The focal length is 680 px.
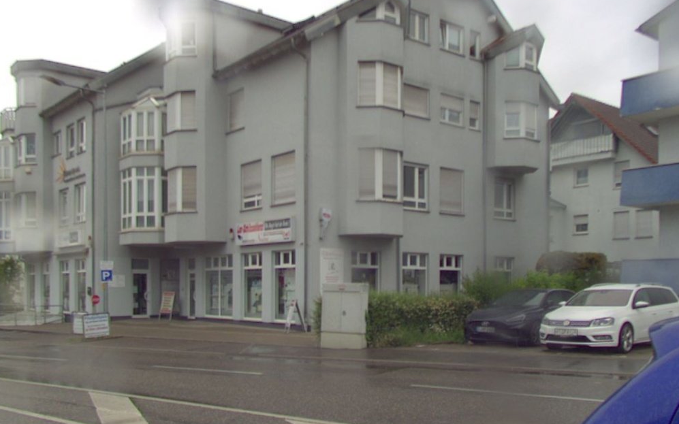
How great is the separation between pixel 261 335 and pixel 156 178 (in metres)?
9.04

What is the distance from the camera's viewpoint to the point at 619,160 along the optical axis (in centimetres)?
3935

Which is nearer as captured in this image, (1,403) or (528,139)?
(1,403)

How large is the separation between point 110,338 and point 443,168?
13619 mm

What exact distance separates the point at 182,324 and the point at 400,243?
9.59 meters

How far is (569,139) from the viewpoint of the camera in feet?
141

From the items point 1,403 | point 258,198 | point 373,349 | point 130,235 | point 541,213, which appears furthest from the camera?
point 541,213

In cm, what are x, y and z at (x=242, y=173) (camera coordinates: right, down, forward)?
(-365, -139, 2553)

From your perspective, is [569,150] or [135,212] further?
[569,150]

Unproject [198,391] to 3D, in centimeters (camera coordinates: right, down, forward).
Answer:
(-214, 264, 999)

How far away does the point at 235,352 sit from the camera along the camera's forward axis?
16.8 meters

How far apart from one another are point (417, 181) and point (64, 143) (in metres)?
16.7

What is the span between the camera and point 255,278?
25502mm

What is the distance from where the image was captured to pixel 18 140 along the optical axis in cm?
3307

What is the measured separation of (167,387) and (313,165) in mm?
12629

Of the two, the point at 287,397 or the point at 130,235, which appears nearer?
the point at 287,397

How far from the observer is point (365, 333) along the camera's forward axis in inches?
634

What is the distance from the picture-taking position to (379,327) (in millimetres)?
16629

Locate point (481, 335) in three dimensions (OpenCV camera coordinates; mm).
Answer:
(3479, 2930, 16621)

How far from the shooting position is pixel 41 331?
86.8 ft

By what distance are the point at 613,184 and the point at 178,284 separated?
24.9 meters

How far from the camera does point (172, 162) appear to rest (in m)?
26.0

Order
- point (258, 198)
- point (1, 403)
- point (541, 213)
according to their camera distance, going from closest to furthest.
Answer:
point (1, 403)
point (258, 198)
point (541, 213)
